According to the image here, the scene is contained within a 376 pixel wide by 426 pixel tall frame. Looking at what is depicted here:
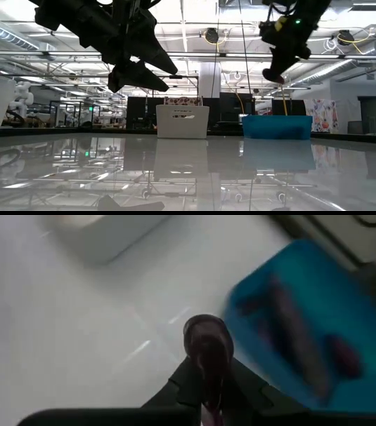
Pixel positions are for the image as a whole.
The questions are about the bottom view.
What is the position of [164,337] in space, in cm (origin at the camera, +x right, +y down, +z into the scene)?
(-2.7, 2.0, 26.0)

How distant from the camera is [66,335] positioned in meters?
0.24

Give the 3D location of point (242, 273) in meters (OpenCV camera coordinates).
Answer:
(0.072, -0.061, 0.297)

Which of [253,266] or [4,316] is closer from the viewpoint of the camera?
[4,316]

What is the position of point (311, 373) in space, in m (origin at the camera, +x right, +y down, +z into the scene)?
(0.138, 0.060, 0.251)

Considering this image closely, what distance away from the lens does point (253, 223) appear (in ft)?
1.05

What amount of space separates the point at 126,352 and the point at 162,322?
5.3 cm

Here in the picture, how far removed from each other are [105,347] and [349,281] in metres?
0.28

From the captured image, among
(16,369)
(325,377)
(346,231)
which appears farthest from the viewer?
(346,231)

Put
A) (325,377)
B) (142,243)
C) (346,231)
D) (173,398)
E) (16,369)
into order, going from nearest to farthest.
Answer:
(173,398)
(16,369)
(325,377)
(142,243)
(346,231)

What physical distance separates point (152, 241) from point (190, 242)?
0.161 ft

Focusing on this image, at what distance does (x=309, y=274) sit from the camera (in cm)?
27.2

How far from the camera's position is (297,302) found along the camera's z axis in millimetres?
281

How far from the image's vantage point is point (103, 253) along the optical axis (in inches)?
10.45

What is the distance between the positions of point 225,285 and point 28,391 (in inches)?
9.64

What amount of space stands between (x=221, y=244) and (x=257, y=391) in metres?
0.27

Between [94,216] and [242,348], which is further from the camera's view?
[242,348]

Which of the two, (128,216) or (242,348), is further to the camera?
(242,348)

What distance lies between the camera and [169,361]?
254 mm

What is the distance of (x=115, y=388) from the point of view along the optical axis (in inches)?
9.37

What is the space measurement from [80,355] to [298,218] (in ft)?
1.09

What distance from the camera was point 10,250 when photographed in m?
0.26

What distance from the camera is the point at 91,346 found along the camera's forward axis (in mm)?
246
